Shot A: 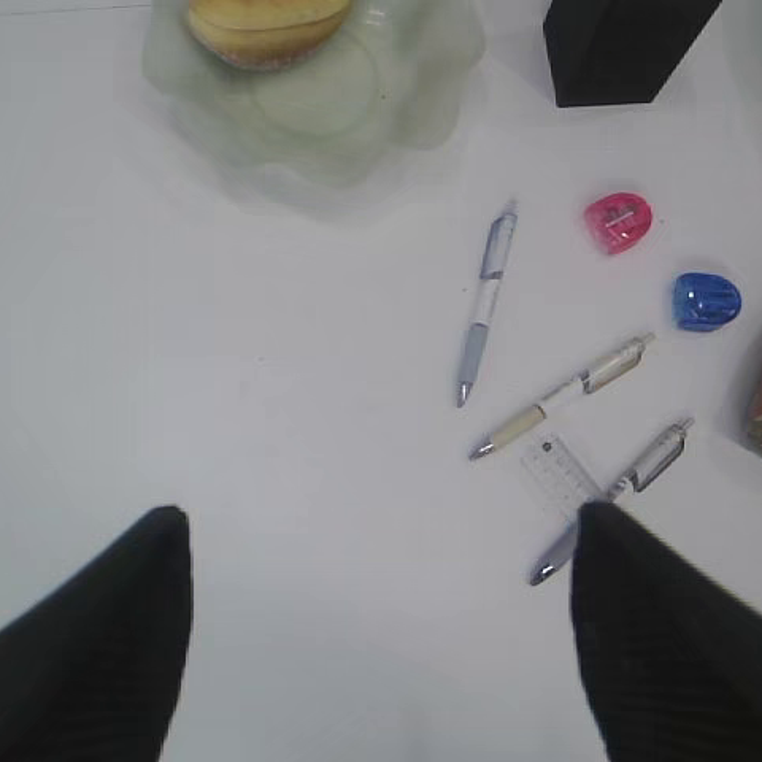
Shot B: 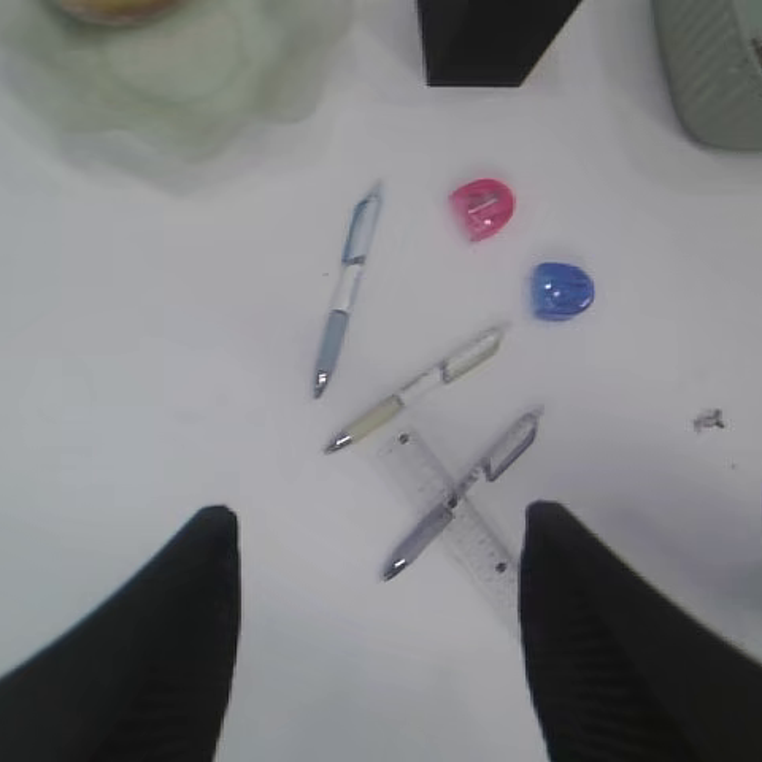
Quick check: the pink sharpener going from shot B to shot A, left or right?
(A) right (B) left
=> (A) right
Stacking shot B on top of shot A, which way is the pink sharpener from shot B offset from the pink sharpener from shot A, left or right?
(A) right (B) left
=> (B) left
